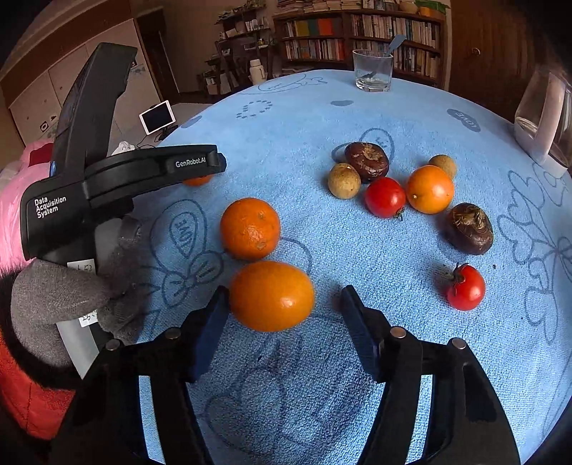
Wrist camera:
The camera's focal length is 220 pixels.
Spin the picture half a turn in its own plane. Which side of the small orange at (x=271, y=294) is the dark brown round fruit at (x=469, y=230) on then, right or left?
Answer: Left
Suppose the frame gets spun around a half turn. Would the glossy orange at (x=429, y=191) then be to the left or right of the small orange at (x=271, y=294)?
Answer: Left
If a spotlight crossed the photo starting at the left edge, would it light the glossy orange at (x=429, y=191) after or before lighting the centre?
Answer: After
